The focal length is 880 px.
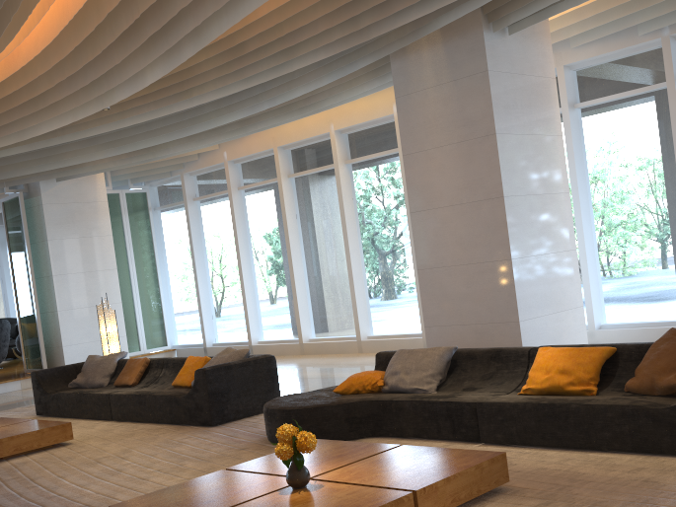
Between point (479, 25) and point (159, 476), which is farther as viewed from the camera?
point (479, 25)

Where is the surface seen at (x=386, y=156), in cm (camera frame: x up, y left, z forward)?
(147, -73, 1327)

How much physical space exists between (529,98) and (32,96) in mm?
5591

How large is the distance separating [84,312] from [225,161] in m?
3.68

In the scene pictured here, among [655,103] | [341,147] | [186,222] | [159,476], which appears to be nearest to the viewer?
[159,476]

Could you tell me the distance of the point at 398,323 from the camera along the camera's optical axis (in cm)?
1337

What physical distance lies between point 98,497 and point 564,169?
5910 millimetres

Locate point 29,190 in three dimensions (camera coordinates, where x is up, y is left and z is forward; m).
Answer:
(1.10, 5.45, 15.83)

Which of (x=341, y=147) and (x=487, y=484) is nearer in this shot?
(x=487, y=484)

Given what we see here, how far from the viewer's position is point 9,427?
347 inches

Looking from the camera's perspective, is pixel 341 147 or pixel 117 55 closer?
pixel 117 55

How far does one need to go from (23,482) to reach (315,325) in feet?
26.2

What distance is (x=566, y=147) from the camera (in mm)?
10788

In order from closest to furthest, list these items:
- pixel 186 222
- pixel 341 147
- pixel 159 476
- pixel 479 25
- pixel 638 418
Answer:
pixel 638 418
pixel 159 476
pixel 479 25
pixel 341 147
pixel 186 222

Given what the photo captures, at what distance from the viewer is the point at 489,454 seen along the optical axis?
4.90 meters

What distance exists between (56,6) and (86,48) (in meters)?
0.61

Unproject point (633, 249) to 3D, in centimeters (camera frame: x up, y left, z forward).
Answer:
(6, -359, 1049)

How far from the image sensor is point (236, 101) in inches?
450

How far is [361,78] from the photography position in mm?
10794

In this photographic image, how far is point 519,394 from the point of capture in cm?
625

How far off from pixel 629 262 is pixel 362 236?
14.9ft

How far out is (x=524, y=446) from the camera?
19.3 feet

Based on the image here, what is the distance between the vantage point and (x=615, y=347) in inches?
241
